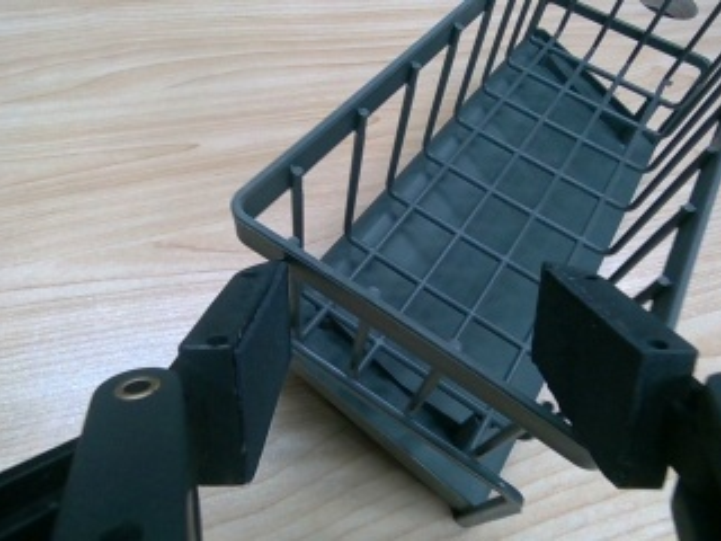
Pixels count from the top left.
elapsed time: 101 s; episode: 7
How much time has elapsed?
101 s
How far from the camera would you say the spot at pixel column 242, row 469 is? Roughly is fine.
About 7cm.
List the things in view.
Wire basket, wood-grain surface, black gripper fingers
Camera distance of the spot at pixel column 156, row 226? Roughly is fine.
About 22cm.
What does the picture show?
A dark wire basket with a solid tray at its base sits on a light wood-grain surface, with black gripper fingers in front of it.
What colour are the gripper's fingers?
The gripper's fingers are black.
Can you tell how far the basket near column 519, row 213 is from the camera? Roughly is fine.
About 22cm.
